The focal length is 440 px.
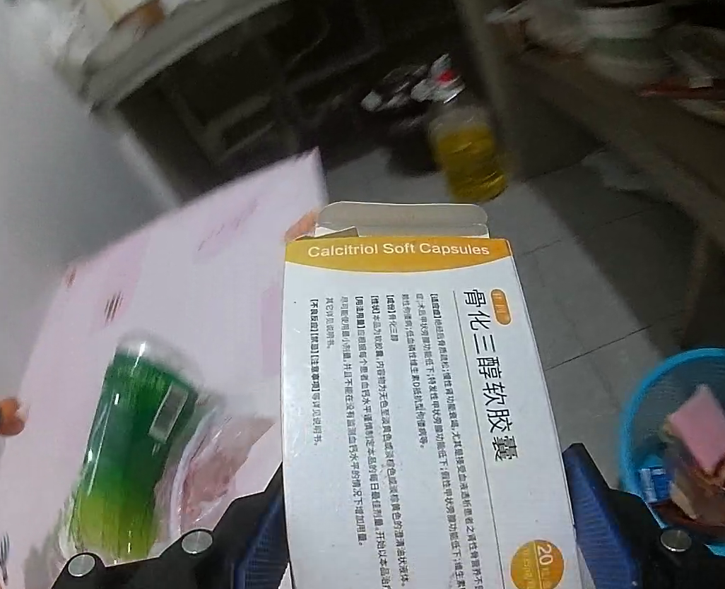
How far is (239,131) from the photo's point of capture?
1557 millimetres

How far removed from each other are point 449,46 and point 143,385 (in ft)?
4.729

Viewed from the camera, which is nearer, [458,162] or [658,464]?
[658,464]

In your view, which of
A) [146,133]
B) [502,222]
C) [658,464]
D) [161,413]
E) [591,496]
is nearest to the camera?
[591,496]

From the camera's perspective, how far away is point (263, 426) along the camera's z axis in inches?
10.09

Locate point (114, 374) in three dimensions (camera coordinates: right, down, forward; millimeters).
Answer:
(-159, 44, 241)

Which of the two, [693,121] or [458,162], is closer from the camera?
[693,121]

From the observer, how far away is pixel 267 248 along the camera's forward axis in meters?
0.398

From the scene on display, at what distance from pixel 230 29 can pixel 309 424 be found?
4.088 feet

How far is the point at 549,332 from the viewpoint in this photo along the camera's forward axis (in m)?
0.762

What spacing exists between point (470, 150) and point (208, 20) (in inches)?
30.46

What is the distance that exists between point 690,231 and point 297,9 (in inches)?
49.45

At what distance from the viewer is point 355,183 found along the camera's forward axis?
1412 millimetres

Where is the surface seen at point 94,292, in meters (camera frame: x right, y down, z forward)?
(-0.394, -0.016, 0.550)

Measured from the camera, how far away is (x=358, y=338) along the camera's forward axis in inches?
4.40

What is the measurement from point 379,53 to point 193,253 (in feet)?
3.739

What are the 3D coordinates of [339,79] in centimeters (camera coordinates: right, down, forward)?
(-10.1, -73.1, 135.5)

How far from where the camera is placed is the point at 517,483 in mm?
88

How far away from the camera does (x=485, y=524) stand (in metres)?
0.083

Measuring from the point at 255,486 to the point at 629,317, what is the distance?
2.433ft

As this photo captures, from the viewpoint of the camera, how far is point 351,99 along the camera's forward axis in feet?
4.609

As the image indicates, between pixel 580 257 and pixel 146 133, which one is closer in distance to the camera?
pixel 580 257

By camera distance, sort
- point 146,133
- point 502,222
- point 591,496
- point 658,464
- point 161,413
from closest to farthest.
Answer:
point 591,496 < point 161,413 < point 658,464 < point 502,222 < point 146,133
